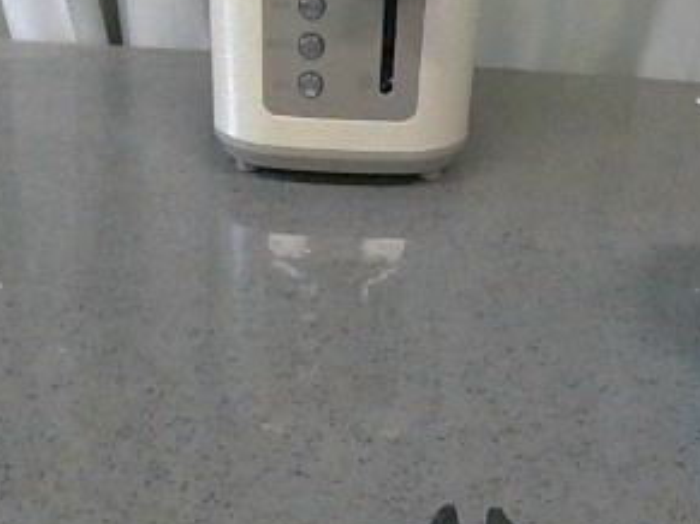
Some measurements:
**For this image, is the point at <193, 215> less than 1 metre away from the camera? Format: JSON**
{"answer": true}

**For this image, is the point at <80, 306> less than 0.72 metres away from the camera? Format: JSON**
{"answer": true}

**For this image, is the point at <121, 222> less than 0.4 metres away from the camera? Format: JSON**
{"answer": false}

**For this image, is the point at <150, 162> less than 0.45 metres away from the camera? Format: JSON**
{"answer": false}

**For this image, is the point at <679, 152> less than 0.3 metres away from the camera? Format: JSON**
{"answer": false}

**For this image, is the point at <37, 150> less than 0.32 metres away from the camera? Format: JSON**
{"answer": false}

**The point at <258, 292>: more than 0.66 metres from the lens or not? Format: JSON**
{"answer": false}

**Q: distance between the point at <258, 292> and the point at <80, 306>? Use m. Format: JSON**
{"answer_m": 0.082}

